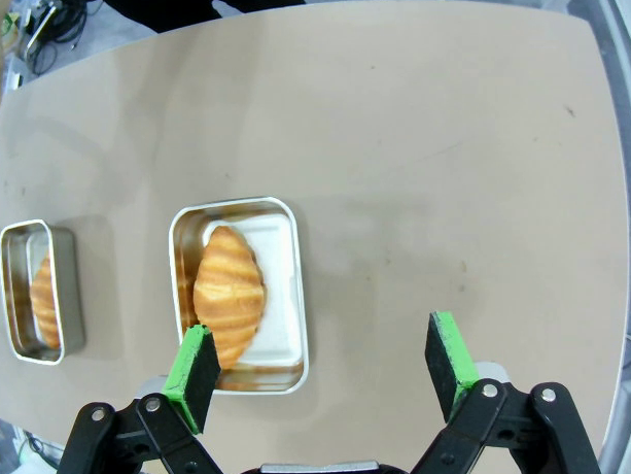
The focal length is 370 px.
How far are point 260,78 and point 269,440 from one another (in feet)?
1.359

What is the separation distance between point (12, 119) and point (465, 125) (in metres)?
0.673

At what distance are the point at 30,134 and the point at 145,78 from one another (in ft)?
0.757

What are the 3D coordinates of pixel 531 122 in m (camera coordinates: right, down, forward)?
(0.239, -0.128, 0.353)

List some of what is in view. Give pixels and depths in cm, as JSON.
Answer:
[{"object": "roll", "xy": [229, 290], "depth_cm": 34.6}]

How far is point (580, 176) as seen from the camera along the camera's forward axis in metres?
0.344

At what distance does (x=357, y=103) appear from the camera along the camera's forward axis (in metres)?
0.378

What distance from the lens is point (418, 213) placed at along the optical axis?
36.9 centimetres

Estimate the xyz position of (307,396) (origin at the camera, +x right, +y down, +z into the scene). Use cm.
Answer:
(-0.9, 17.3, 38.3)

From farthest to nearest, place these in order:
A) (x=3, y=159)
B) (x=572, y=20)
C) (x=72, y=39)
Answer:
(x=72, y=39) → (x=3, y=159) → (x=572, y=20)

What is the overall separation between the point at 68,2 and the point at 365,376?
6.904 ft

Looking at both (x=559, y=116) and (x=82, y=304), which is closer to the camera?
(x=559, y=116)

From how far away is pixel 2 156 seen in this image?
0.454 meters

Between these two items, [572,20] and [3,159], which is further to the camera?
[3,159]

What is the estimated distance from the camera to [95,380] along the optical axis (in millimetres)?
421

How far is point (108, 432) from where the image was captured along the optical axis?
7.4cm

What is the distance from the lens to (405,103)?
372 mm

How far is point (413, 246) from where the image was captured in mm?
370
